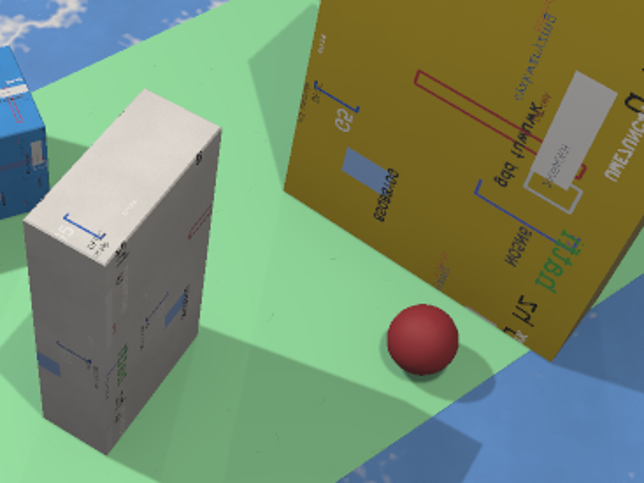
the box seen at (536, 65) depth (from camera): 0.553 metres
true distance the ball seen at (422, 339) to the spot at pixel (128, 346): 0.171 metres
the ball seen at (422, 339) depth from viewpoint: 0.634 metres
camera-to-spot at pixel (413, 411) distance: 0.648 metres
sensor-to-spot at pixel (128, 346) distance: 0.545 metres
